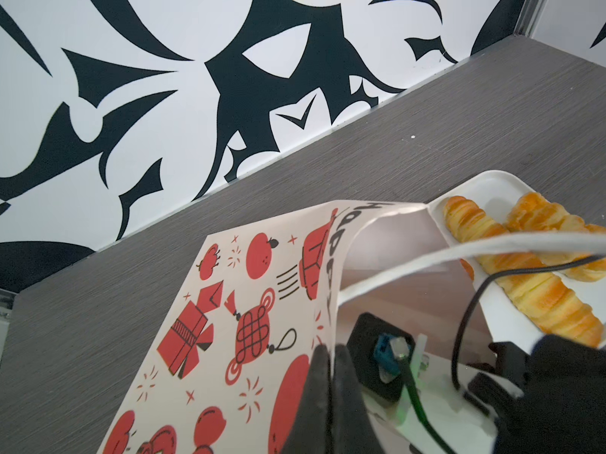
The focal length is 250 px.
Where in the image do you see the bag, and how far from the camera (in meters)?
[255, 299], 0.163 meters

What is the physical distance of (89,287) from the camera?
441 millimetres

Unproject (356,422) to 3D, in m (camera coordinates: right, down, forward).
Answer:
(0.014, 0.045, 0.063)

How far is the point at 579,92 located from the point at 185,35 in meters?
0.666

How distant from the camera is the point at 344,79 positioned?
18.57 inches

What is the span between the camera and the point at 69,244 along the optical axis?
18.99 inches

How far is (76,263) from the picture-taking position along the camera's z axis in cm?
48.1

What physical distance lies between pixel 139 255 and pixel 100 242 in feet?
0.368

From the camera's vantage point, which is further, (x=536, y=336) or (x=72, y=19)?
(x=72, y=19)

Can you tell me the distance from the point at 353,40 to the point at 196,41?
257mm

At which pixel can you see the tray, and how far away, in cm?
(494, 186), 35.1 cm

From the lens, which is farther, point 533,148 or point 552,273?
point 533,148

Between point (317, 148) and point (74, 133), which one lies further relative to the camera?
point (317, 148)

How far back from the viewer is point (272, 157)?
52.2cm

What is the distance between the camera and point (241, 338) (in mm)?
156

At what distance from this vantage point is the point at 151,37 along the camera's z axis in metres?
0.335

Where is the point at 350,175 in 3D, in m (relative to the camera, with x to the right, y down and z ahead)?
(0.085, -0.084, 0.432)

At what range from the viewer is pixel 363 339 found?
13.8 centimetres

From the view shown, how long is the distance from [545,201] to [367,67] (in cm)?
36.8
